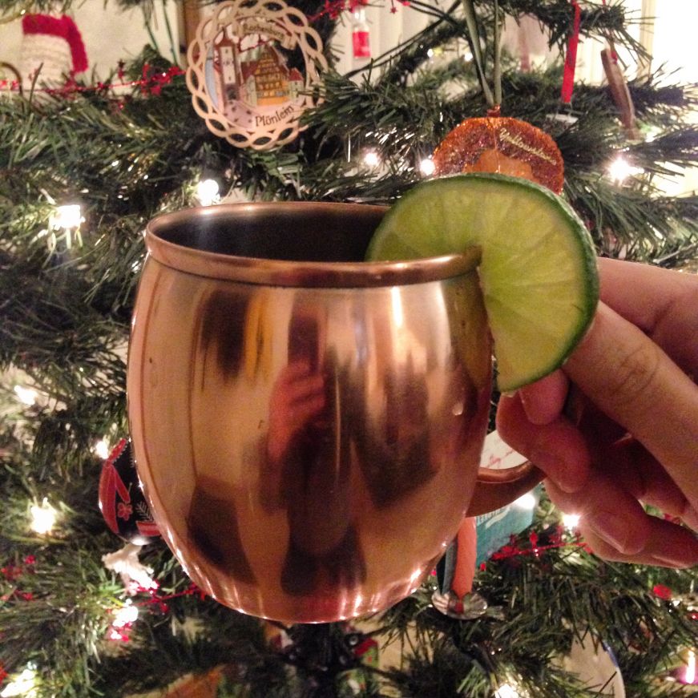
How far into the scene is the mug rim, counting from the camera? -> about 21.6cm
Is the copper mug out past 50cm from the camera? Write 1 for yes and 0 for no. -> 0
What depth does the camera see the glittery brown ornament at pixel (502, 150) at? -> about 40.7cm
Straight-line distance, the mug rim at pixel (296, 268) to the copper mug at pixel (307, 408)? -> about 3.2cm
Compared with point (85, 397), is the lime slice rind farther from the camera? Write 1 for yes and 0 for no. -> 0
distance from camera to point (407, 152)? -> about 46.9cm
